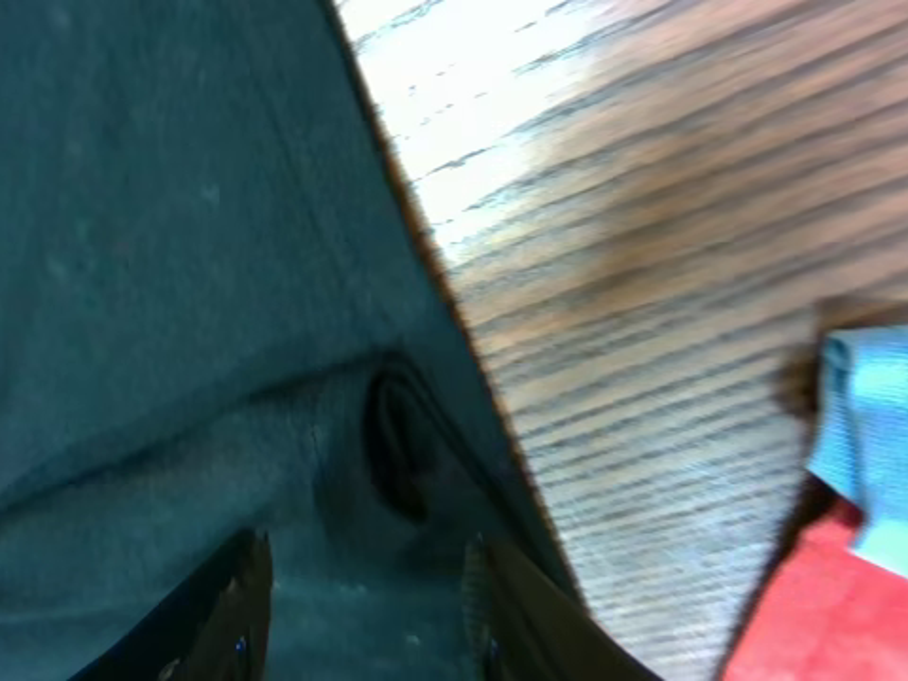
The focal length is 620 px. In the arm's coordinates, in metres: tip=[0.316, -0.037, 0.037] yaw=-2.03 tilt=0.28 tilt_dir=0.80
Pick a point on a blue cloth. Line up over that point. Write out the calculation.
Blue cloth: pixel (893, 456)
Going straight down, the gripper lands at: (420, 427)
Error right in the image ≈ 0.080 m
Error up in the image ≈ 0.014 m, ignoring height (the point only appears below the landing spot because of the viewpoint)
Image right, in the arm's axes = (cos(yaw), sin(yaw)) = (cos(-2.03), sin(-2.03)) = (-0.443, -0.896)
Image up, in the arm's axes = (-sin(yaw), cos(yaw)) = (0.896, -0.443)
Move = error right × image right + error up × image up = 0.080 × (-0.443, -0.896) + 0.014 × (0.896, -0.443) = (-0.023, -0.078) m
New position = tip + move = (0.316, -0.037) + (-0.023, -0.078) = (0.293, -0.115) m
Length of the move = √((-0.023)² + (-0.078)²) = 0.081 m
Lined up before moving (within 0.02 m)? 0.081 ≥ 0.02, so no
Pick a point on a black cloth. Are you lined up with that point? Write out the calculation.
Black cloth: pixel (103, 301)
Going straight down, the gripper lands at: (420, 427)
Error right in the image ≈ -0.081 m
Error up in the image ≈ 0.021 m
Image right, in the arm's axes = (cos(yaw), sin(yaw)) = (cos(-2.03), sin(-2.03)) = (-0.443, -0.896)
Image up, in the arm's axes = (-sin(yaw), cos(yaw)) = (0.896, -0.443)
Move = error right × image right + error up × image up = -0.081 × (-0.443, -0.896) + 0.021 × (0.896, -0.443) = (0.055, 0.063) m
New position = tip + move = (0.316, -0.037) + (0.055, 0.063) = (0.371, 0.026) m
Length of the move = √(0.055² + 0.063²) = 0.084 m
Lined up (within 0.02 m)? 0.084 ≥ 0.02, so no
